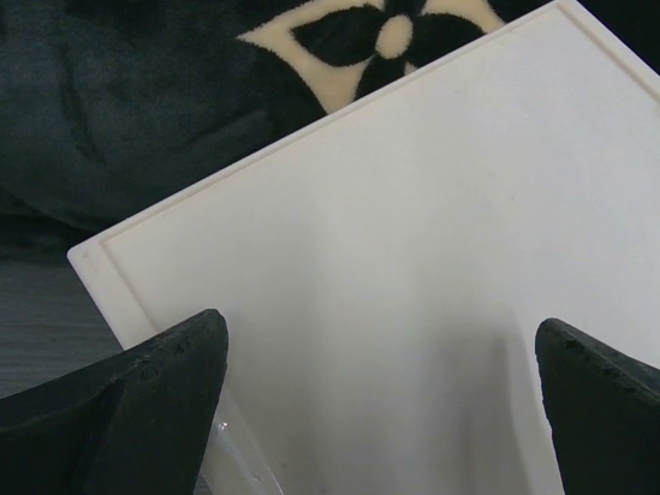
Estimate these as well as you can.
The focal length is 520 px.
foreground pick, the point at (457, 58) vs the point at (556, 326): the point at (556, 326)
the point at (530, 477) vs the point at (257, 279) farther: the point at (257, 279)
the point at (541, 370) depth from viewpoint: 13.5 cm
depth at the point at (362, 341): 16.2 cm
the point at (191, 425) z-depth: 12.5 cm
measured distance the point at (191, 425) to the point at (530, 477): 9.7 cm
